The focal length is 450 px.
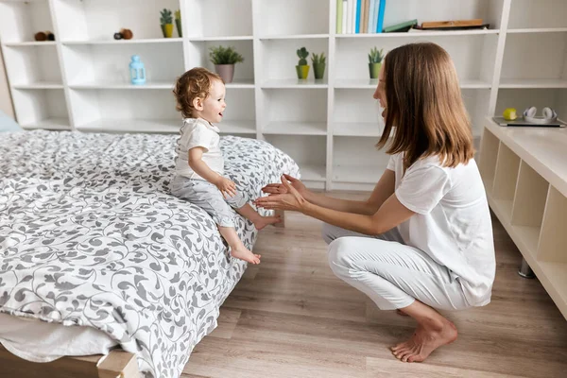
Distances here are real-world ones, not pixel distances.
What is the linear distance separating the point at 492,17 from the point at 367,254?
2.11 meters

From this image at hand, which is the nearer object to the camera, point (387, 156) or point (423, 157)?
point (423, 157)

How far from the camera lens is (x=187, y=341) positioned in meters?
1.23

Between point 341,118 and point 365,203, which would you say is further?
point 341,118

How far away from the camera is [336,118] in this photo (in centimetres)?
331

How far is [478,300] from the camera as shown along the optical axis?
4.89 feet

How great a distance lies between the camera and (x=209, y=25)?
3.24 meters

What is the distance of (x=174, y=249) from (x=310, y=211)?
505 mm

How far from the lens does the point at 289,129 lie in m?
3.11

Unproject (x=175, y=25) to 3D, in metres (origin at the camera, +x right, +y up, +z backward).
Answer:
(-0.79, 1.19, -3.25)

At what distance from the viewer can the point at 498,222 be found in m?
2.62

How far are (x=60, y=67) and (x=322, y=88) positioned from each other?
1911 millimetres

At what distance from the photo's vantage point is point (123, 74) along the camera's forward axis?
352cm

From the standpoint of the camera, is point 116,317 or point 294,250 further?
point 294,250

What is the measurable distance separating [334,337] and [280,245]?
783 mm

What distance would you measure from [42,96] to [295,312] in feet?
9.93

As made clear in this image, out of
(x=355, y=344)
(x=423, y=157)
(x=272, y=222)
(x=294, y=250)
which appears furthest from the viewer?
(x=294, y=250)

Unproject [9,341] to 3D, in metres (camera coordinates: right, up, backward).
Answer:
(-0.63, -0.35, -1.03)

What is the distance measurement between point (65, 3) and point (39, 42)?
0.34m

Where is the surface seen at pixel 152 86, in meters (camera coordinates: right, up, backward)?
(-0.92, 0.72, -3.14)

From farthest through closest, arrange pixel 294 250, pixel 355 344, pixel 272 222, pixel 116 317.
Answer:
pixel 294 250
pixel 272 222
pixel 355 344
pixel 116 317

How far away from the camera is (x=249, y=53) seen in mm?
3281

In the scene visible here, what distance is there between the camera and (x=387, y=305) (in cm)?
150
